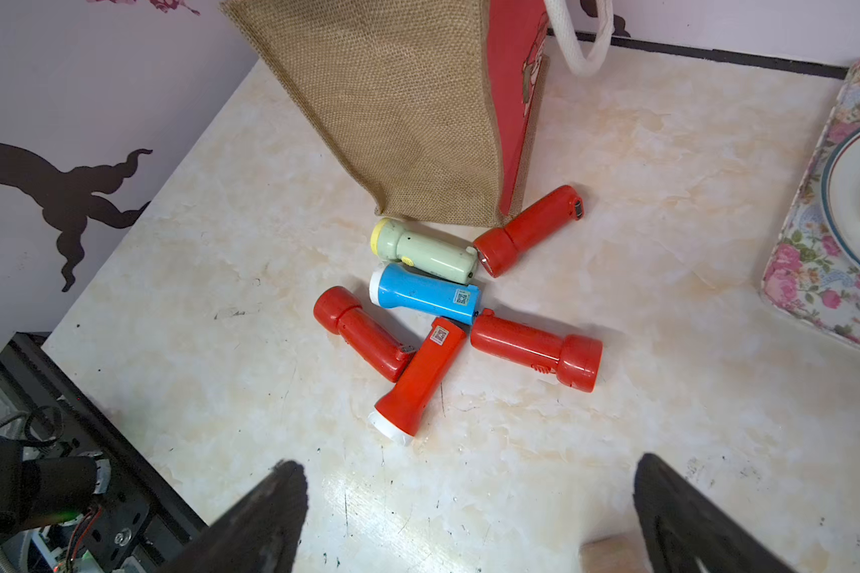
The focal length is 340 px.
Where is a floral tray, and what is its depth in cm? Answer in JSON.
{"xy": [811, 284], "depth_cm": 31.0}
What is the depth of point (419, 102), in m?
0.27
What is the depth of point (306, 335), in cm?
41.0
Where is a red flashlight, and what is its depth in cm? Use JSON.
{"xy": [500, 244], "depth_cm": 34.8}
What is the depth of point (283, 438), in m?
0.37
